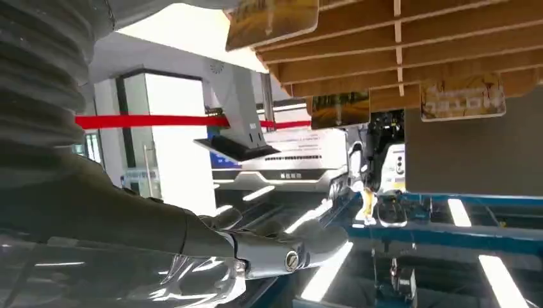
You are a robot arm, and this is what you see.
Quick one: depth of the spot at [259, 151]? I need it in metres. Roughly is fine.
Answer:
It's about 1.5 meters away.
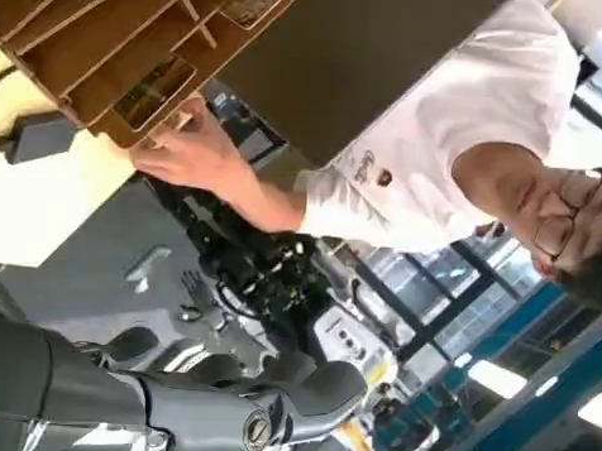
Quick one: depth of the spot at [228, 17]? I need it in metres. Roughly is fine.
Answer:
It's about 0.3 meters away.
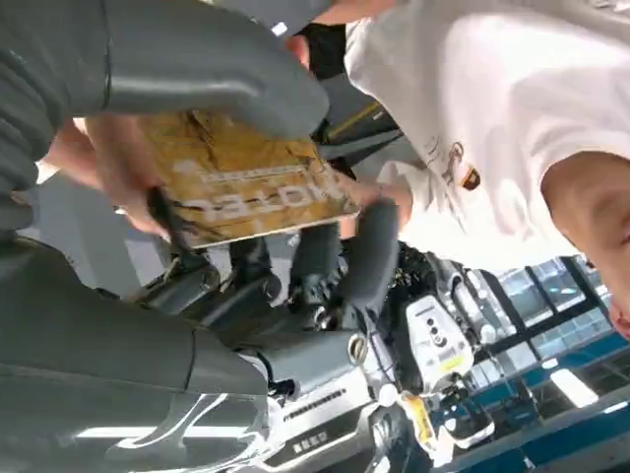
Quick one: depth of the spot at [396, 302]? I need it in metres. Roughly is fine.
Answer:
It's about 2.0 meters away.
